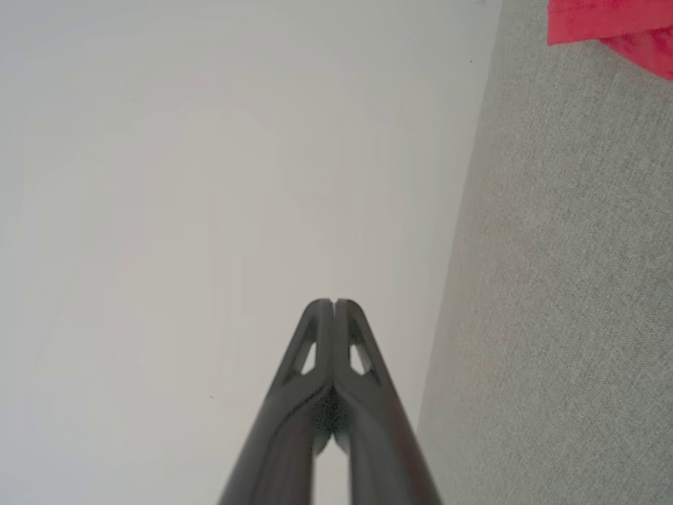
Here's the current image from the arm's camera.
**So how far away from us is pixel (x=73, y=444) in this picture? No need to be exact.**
35 in

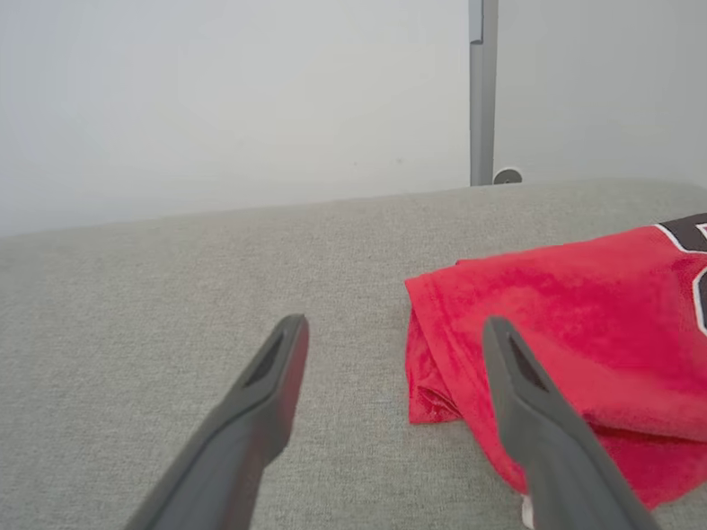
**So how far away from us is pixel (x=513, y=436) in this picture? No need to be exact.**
3 in

